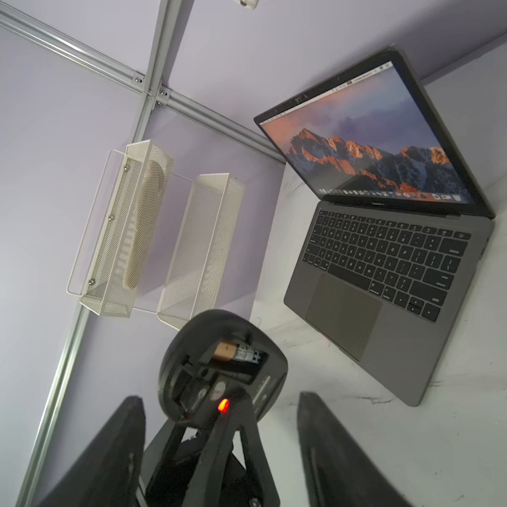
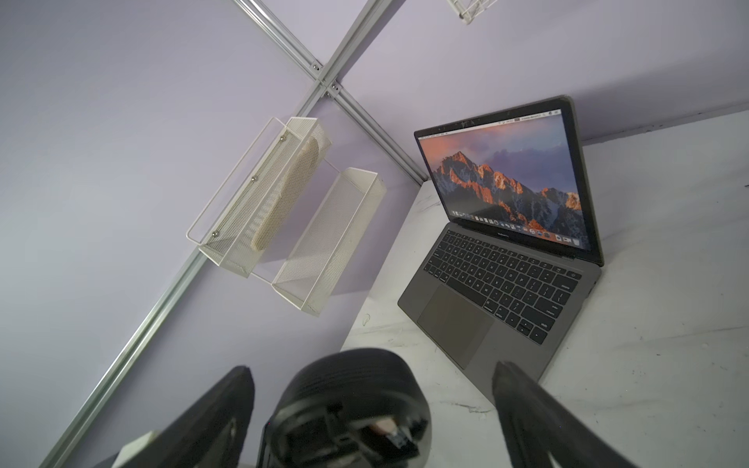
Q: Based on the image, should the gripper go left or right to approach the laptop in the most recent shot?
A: Right
